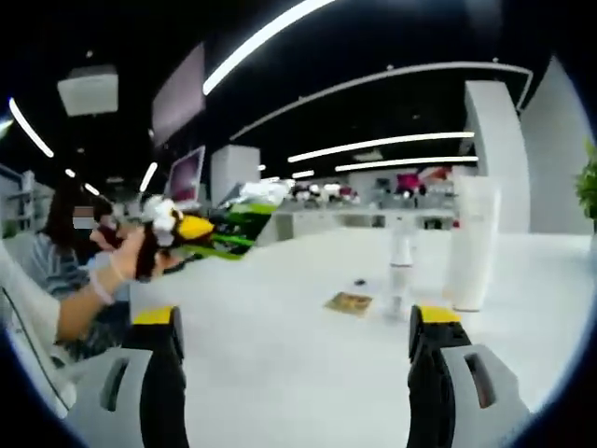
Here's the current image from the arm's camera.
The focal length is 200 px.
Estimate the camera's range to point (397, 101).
I'd say 270.3 cm.
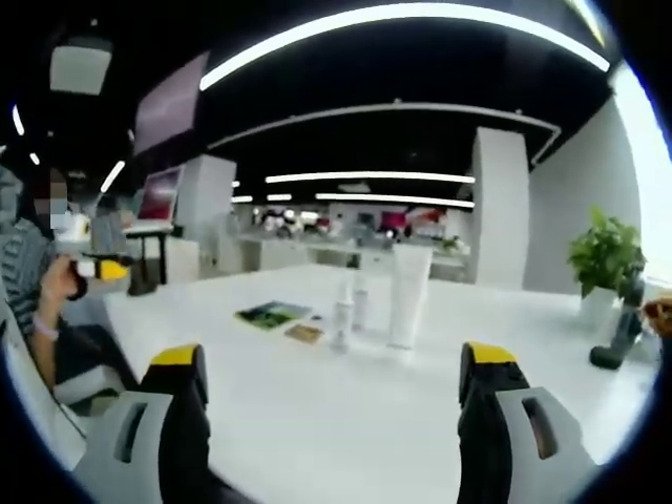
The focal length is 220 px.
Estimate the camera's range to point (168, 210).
I'd say 65.8 cm.
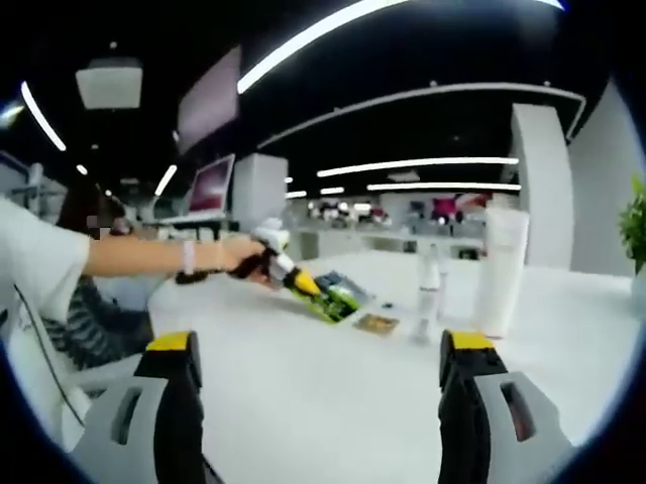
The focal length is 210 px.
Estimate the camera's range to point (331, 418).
I'd say 13.8 cm.
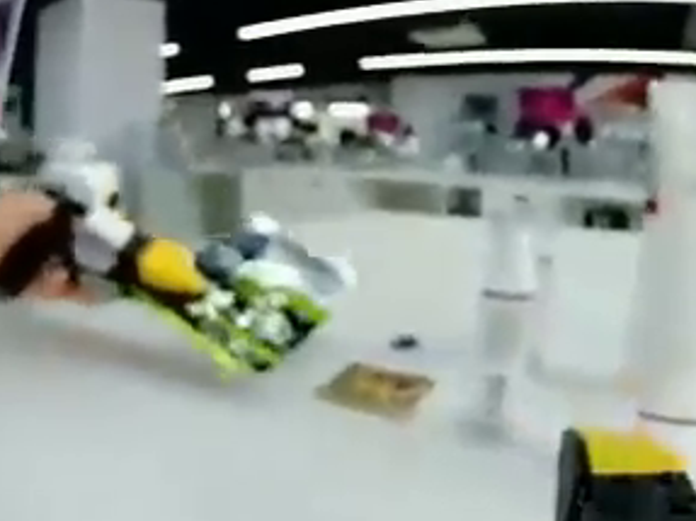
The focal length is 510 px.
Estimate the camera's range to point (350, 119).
I'd say 544.7 cm.
